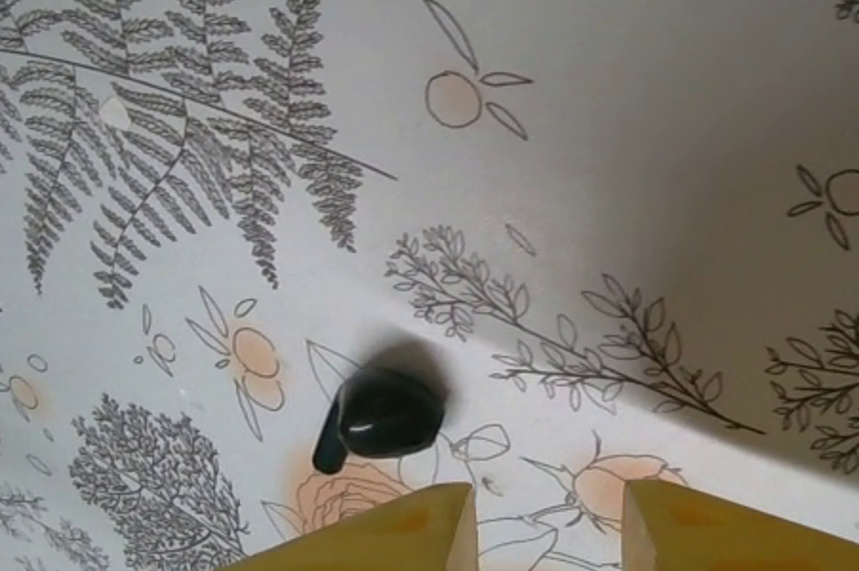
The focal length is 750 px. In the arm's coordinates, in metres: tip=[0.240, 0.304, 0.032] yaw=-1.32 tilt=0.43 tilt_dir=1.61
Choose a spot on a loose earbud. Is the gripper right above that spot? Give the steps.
Loose earbud: pixel (379, 413)
Spot straight below the gripper: (604, 426)
Gap right in the picture ≈ -0.033 m
Gap up in the picture ≈ -0.001 m
Picture right, in the arm's axes = (cos(yaw), sin(yaw)) = (cos(-1.32), sin(-1.32)) = (0.248, -0.969)
Picture up, in the arm's axes = (-sin(yaw), cos(yaw)) = (0.969, 0.248)
Move = gap right × picture right + gap up × picture up = -0.033 × (0.248, -0.969) + (-0.001) × (0.969, 0.248) = (-0.009, 0.032) m
Target = tip + move = (0.240, 0.304) + (-0.009, 0.032) = (0.231, 0.336) m
Distance to move = √((-0.009)² + 0.032²) = 0.033 m
Lined up (within 0.02 m)? 0.033 ≥ 0.02, so no
